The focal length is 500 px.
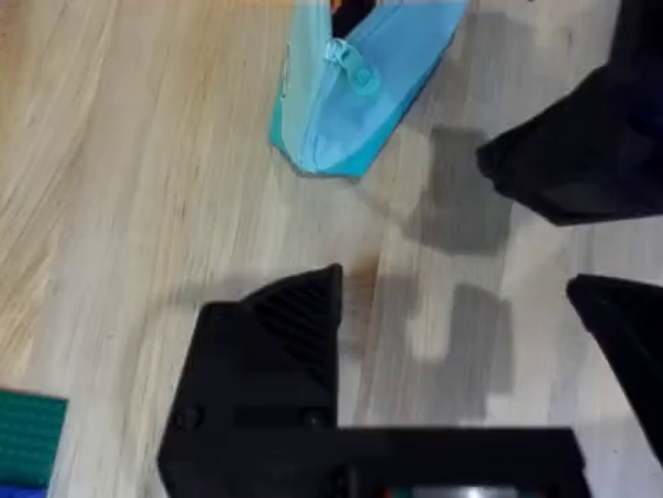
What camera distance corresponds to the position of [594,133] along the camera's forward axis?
6.27 inches

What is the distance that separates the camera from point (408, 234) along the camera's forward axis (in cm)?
36.6

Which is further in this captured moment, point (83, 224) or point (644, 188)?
point (83, 224)

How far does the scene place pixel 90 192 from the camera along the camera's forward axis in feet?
1.211

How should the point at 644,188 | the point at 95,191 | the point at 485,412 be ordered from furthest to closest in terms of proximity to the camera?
the point at 95,191, the point at 485,412, the point at 644,188

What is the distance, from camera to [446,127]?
1.249 ft

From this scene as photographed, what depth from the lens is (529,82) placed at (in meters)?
0.389

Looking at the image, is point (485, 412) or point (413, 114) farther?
point (413, 114)

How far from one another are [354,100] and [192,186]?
135 millimetres

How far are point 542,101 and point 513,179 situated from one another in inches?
9.27

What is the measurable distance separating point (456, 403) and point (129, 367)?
0.742 ft

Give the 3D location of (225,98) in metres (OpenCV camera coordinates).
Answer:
(-0.079, -0.113, 0.383)

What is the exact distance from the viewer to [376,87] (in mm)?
316

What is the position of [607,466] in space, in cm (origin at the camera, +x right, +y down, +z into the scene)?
(18.9, 14.9, 33.9)

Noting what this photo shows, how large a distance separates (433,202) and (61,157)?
27.4cm

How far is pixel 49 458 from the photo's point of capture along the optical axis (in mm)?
335

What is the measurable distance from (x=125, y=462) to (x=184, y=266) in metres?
0.136

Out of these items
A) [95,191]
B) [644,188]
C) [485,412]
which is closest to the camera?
[644,188]

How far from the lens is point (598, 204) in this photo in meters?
0.178

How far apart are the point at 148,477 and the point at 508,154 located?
0.994 ft

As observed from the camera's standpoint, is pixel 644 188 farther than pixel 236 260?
No

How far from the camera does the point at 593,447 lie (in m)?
0.342

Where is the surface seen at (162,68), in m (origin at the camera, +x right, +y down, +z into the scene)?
(-0.128, -0.136, 0.387)
